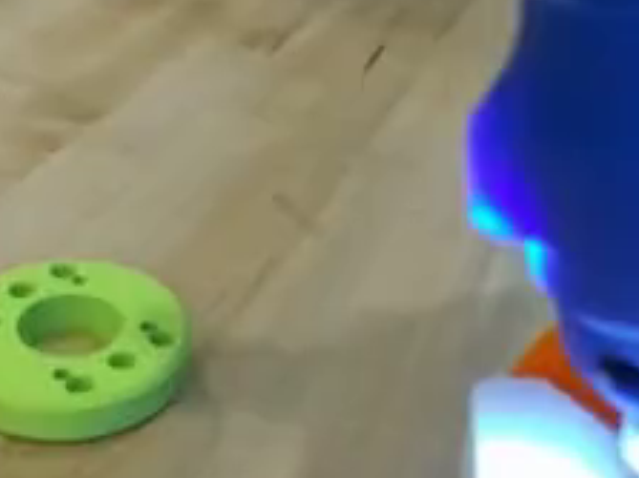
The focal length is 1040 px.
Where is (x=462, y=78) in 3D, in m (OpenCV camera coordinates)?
(0.094, -0.104, 0.674)

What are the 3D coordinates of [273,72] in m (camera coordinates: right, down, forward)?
(-0.027, -0.102, 0.647)

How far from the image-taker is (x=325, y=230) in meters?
0.508

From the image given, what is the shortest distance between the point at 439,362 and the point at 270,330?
0.236ft

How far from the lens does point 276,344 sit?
17.01 inches

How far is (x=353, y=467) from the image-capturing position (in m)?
0.379

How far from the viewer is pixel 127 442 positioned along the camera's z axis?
1.243ft

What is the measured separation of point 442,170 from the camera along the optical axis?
22.48 inches

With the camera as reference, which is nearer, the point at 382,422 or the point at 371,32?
the point at 382,422

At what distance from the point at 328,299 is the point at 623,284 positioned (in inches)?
14.13

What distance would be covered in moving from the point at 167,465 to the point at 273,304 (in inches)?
4.03

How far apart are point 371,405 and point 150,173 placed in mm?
189

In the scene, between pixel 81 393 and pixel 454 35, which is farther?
pixel 454 35

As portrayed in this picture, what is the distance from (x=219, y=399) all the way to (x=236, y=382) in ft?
0.039

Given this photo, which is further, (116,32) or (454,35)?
(454,35)

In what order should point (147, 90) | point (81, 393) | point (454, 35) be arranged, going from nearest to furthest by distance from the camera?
point (81, 393)
point (147, 90)
point (454, 35)

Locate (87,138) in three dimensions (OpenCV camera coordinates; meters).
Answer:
(-0.118, -0.052, 0.554)

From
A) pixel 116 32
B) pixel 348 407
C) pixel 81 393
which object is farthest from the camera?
pixel 116 32

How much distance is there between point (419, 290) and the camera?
47.6 centimetres

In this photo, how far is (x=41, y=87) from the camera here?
0.592 meters

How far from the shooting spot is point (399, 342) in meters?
0.442

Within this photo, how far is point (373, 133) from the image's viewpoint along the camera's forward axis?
59.5cm

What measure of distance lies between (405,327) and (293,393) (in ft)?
0.220
